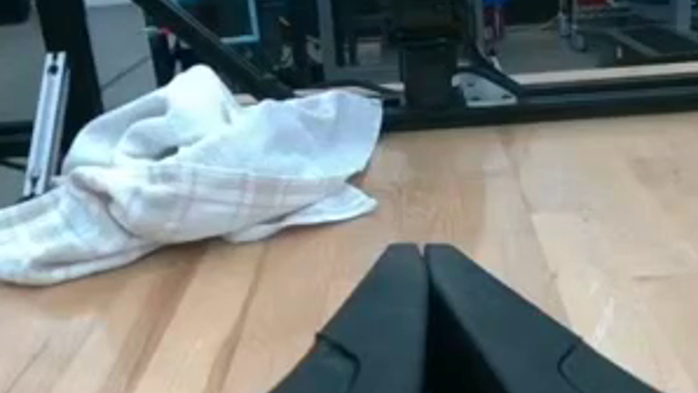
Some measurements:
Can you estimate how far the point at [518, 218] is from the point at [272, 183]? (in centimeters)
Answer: About 18.3 centimeters.
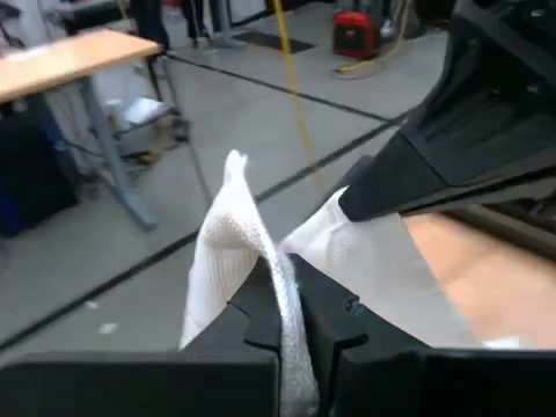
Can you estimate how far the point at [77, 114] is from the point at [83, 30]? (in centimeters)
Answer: About 52.7 centimeters.
